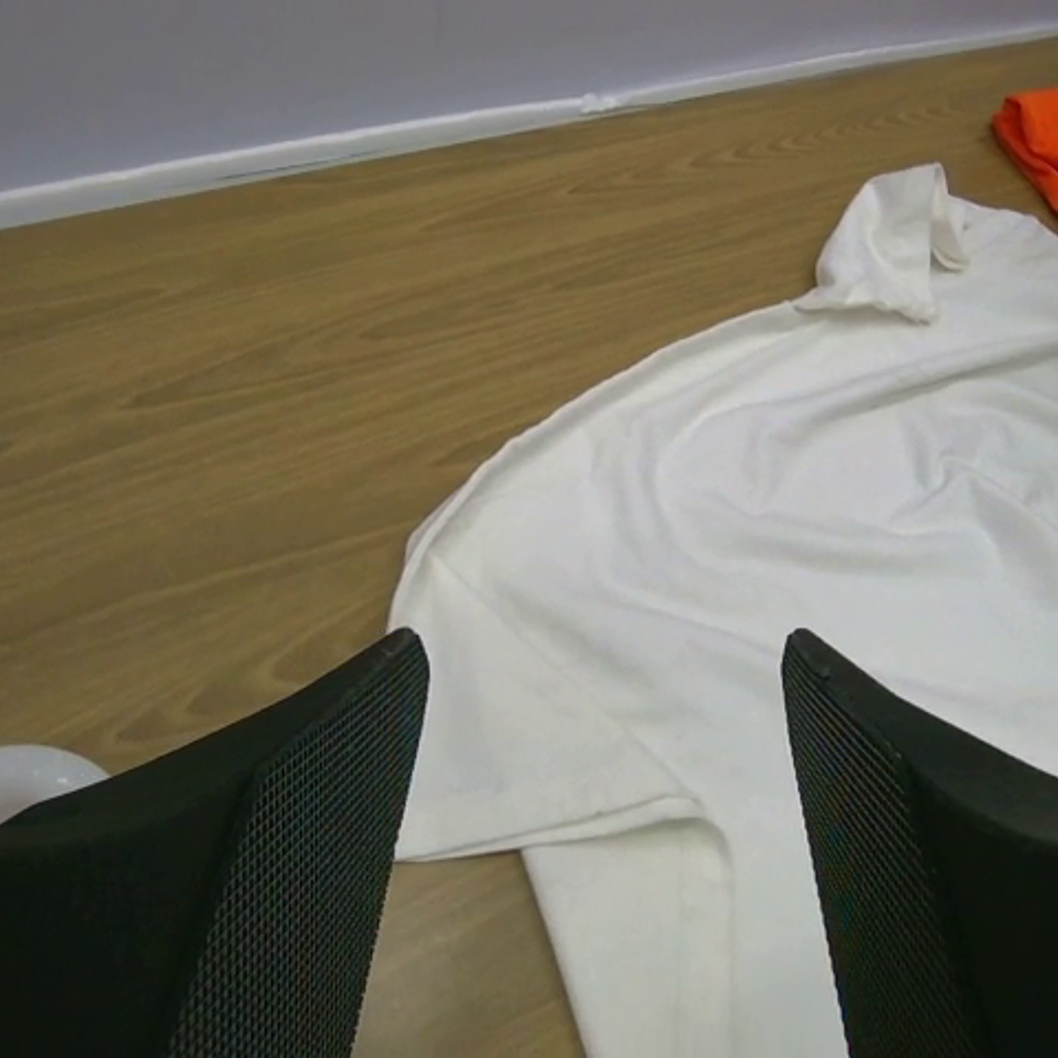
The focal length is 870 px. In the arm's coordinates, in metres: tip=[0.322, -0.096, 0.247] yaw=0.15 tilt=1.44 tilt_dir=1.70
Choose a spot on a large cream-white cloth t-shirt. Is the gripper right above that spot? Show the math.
Large cream-white cloth t-shirt: pixel (995, 463)
Spot straight below the gripper: (543, 895)
Gap right in the image ~ 0.243 m
Gap up in the image ~ 0.234 m
Image right, in the arm's axes = (cos(yaw), sin(yaw)) = (cos(0.15), sin(0.15)) = (0.989, 0.149)
Image up, in the arm's axes = (-sin(yaw), cos(yaw)) = (-0.149, 0.989)
Move = gap right * image right + gap up * image up = 0.243 * (0.989, 0.149) + 0.234 * (-0.149, 0.989) = (0.205, 0.268) m
New position = tip + move = (0.322, -0.096) + (0.205, 0.268) = (0.527, 0.172) m
Distance to move = sqrt(0.205**2 + 0.268**2) = 0.337 m
Lined up (within 0.02 m)? 0.337 >= 0.02, so no
